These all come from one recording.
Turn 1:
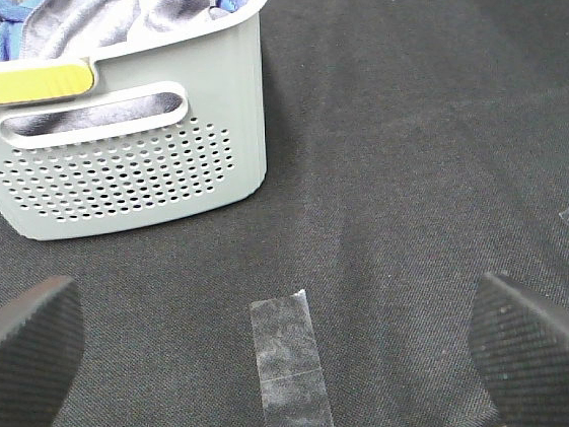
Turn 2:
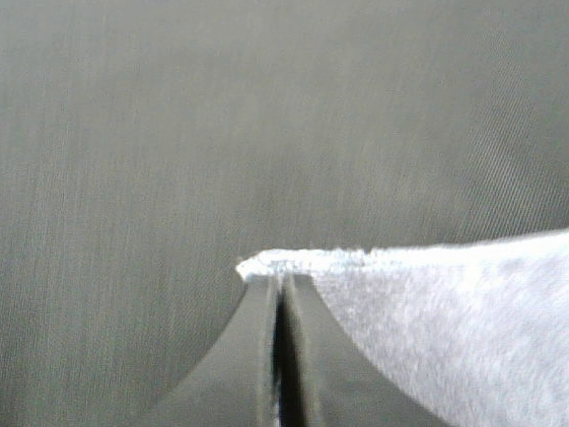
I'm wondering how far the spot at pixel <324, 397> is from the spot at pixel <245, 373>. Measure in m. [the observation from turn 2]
about 0.013 m

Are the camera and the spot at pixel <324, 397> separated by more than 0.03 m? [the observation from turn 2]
yes

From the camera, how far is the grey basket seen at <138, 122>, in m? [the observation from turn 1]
about 0.348 m

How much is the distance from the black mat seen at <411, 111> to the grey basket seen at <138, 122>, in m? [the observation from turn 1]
about 0.303 m

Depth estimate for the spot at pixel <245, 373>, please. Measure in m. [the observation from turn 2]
about 0.078 m

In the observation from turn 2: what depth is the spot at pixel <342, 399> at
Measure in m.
about 0.071 m

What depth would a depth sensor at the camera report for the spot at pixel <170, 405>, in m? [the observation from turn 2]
about 0.069 m

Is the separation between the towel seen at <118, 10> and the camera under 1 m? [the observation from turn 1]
yes

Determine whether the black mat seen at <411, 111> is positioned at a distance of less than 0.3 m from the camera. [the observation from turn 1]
no

